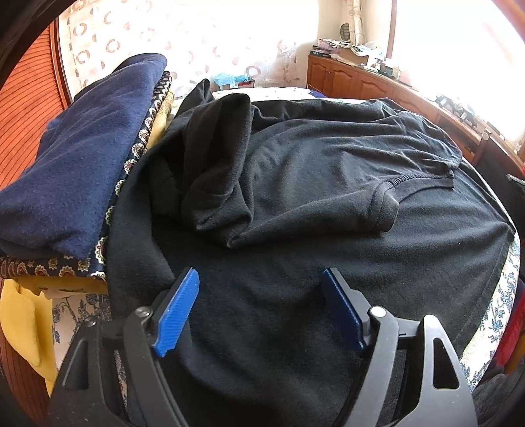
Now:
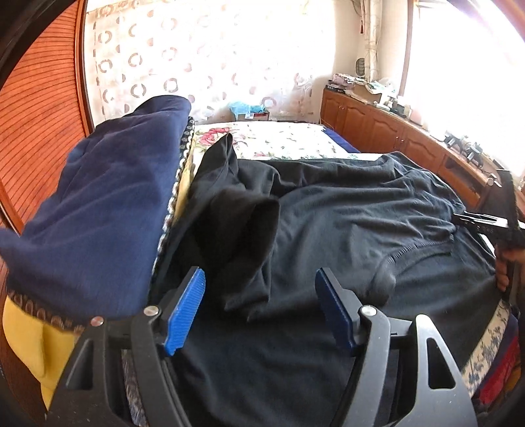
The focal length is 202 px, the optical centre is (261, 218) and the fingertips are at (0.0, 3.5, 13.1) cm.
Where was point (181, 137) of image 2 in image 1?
[157, 84]
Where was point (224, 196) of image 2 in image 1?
[194, 111]
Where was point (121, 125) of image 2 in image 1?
[97, 84]
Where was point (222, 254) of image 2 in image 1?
[193, 167]
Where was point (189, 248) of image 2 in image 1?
[161, 173]
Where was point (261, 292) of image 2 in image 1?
[241, 210]
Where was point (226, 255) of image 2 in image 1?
[197, 168]
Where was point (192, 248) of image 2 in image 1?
[164, 172]
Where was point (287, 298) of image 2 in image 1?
[274, 218]
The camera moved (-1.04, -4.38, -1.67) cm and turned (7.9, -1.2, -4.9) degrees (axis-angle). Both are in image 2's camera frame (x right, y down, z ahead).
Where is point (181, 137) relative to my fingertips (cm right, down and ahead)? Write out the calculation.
Match in image 1: (157, 84)
Lens distortion: too large to triangulate
Depth: about 22.3 cm
Right of the camera: about -9.9 cm
Down from the camera: about -10.1 cm
From the fingertips = (right, down, depth) - fingertips = (-9.9, -10.1, 22.3) - (0.0, 3.5, 13.1) = (-9.9, -13.6, 9.2) cm
If I closed now, would that point be between the fingertips? no
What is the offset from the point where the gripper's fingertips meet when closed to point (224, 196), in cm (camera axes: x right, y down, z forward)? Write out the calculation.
Match in image 1: (194, 111)
Lens distortion: too large to triangulate
Depth: about 14.9 cm
Right of the camera = (x - centre x) * depth / focal length = (224 - 261) * 14.9 / 202 = -2.7 cm
Down from the camera = (y - centre y) * depth / focal length = (196 - 218) * 14.9 / 202 = -1.6 cm
From the fingertips = (right, down, depth) - fingertips = (-2.7, -1.6, 14.9) - (0.0, 3.5, 13.1) = (-2.7, -5.1, 1.8) cm
If I closed now, would that point be between the fingertips? no
